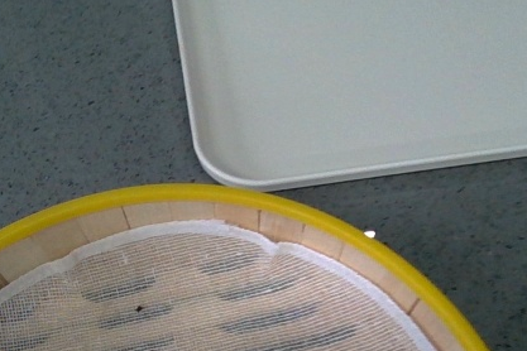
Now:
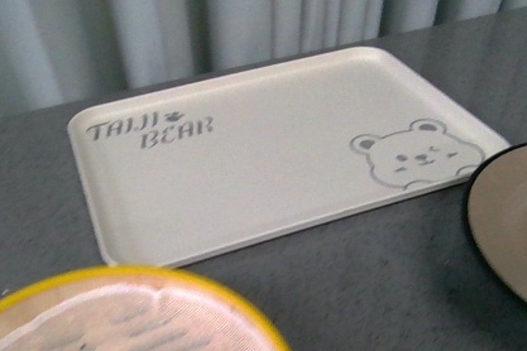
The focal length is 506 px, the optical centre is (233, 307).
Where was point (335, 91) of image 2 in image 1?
out of view
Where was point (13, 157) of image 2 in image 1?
out of view
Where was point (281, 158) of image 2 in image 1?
[471, 35]
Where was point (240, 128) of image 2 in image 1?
out of view
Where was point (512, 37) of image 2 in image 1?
out of view
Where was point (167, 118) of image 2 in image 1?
out of view
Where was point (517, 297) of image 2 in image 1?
out of view
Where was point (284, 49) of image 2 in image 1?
out of view
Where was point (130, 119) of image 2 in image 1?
out of view
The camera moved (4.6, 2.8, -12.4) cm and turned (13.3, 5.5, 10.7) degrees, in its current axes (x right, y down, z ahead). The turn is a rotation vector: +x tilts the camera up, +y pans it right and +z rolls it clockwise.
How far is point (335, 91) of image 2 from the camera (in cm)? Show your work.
Match in image 1: out of view, so can't triangulate
Depth ≈ 59.1 cm
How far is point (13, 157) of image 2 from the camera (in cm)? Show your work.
Match in image 1: out of view, so can't triangulate
Depth ≈ 52.9 cm
